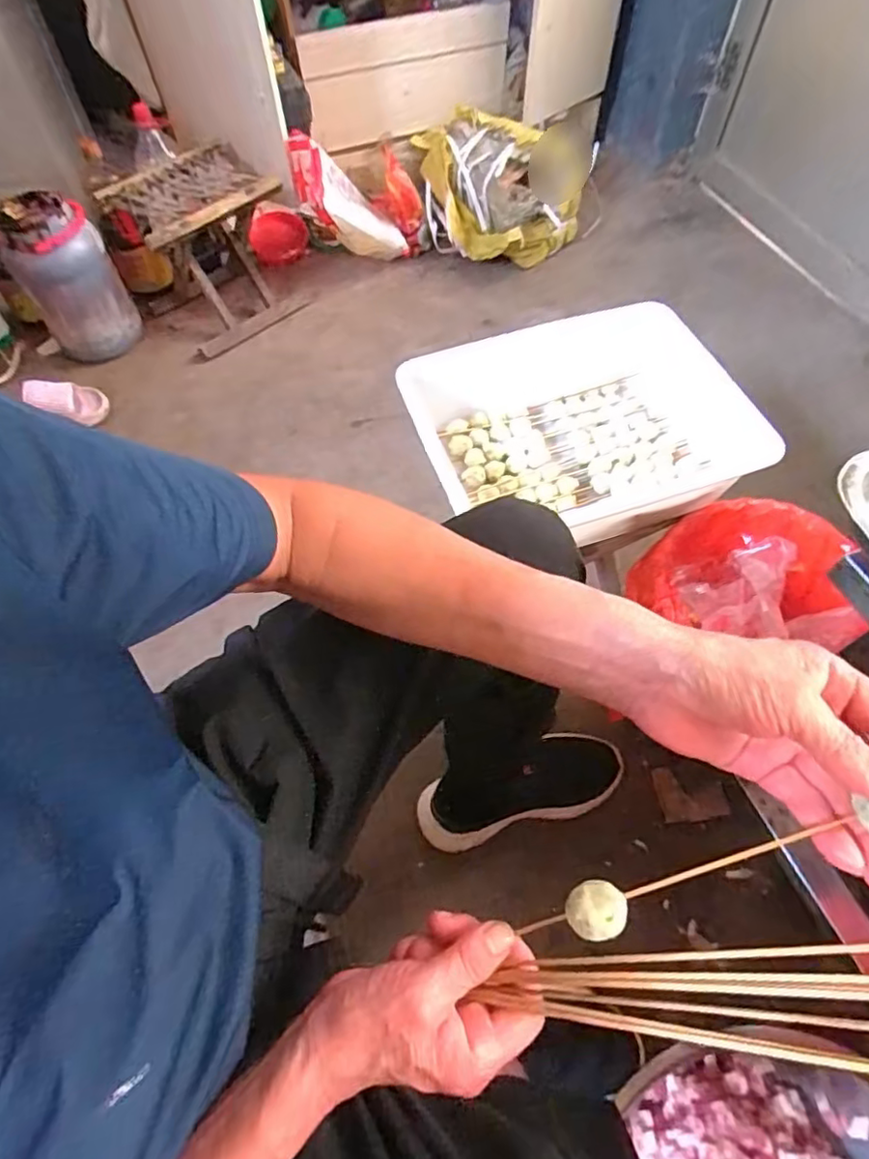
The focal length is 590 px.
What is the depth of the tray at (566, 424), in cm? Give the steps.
Endpoints: (435, 475), (742, 391)
Real span ≈ 36.8 cm
Apparent span = √((742 − 435)² + (475 − 391)²) = 318 px
Depth = focal length × real span / apparent span = 590 × 36.8 / 318 = 68.3 cm
